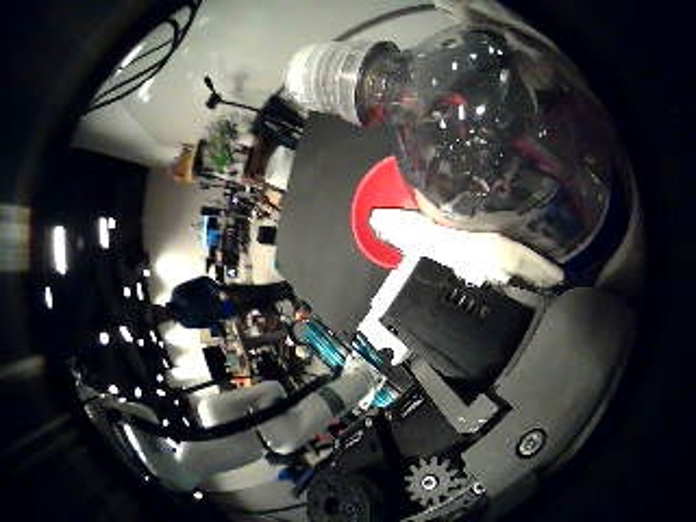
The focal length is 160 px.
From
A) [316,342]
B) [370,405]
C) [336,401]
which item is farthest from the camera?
[316,342]

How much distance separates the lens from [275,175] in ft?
3.143

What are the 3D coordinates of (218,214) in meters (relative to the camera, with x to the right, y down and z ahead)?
(-3.989, -1.381, 4.357)

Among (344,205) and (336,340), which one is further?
(336,340)

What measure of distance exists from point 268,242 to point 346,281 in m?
2.579

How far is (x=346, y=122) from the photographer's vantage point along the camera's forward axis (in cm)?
41.9

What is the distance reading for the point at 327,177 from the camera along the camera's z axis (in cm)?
46.4

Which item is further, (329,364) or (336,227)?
(329,364)

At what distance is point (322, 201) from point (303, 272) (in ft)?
0.758

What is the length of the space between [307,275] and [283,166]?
2.737 ft

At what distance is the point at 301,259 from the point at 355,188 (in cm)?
28.4

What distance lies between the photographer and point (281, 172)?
96.7 cm

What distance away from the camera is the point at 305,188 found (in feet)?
1.793

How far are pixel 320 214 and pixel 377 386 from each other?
583mm

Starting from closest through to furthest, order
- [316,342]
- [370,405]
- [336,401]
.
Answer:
1. [336,401]
2. [370,405]
3. [316,342]

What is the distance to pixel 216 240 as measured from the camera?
15.123 ft

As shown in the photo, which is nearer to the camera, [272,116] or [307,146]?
[307,146]

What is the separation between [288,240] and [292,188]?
0.712 feet

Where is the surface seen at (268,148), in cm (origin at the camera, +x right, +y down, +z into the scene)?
(-59.9, -86.7, 109.1)

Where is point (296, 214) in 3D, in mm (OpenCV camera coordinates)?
(-169, -157, 573)

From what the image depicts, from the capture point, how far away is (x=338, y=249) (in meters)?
0.415

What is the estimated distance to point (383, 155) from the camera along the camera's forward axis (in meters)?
0.332

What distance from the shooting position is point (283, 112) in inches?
30.22
